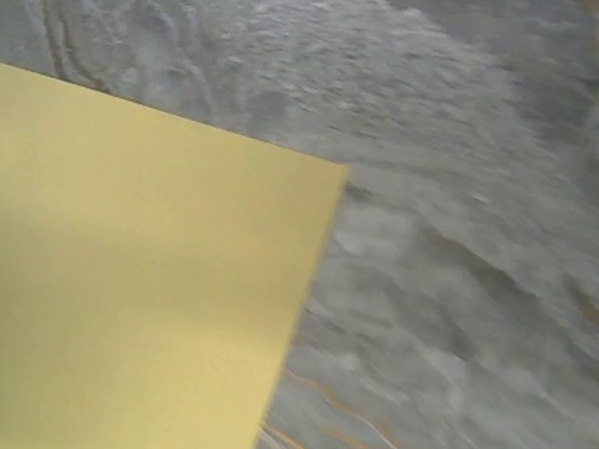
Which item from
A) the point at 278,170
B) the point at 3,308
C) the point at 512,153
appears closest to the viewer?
the point at 512,153

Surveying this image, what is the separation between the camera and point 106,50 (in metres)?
0.200

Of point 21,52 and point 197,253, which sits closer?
point 197,253

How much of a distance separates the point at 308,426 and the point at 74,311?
0.086m

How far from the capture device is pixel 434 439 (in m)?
0.151

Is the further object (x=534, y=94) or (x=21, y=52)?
(x=21, y=52)

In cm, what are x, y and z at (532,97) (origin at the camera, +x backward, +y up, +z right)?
(-15.6, 3.5, 6.4)

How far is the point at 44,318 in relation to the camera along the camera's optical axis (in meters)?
0.193

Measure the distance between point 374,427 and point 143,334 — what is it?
77 mm

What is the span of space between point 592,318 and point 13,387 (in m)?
0.180

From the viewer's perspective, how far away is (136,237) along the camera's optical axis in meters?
0.187

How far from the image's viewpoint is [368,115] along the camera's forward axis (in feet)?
0.555

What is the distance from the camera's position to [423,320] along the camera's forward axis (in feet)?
0.513

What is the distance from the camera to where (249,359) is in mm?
170

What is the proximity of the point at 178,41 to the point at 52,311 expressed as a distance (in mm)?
97

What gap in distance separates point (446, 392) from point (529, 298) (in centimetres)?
3.4

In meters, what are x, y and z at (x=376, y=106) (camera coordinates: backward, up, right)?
(-0.169, 0.034, 0.023)

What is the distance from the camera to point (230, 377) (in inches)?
6.74

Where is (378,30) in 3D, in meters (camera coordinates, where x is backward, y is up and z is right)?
(-0.172, 0.057, 0.024)

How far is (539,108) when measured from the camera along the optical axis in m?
0.155

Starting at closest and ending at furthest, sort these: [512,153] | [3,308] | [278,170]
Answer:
[512,153], [278,170], [3,308]

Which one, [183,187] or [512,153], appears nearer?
[512,153]
